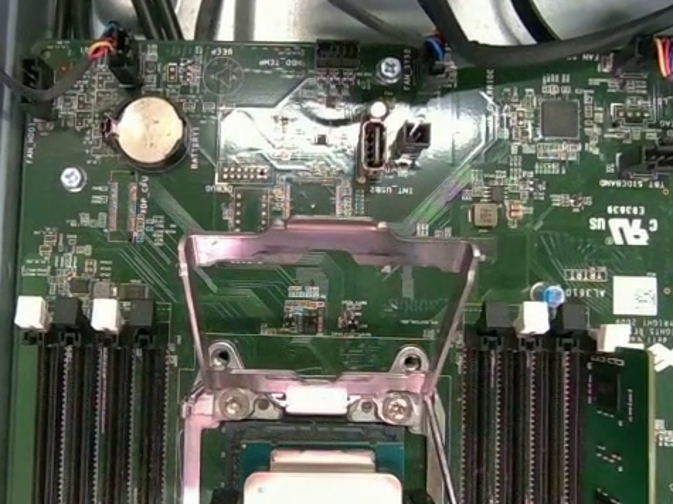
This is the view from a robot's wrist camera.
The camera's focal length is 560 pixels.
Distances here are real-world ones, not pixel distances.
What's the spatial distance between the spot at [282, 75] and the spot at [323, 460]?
11.3 centimeters
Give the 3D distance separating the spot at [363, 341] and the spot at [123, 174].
8.8 centimeters
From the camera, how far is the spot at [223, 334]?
16.3 centimeters
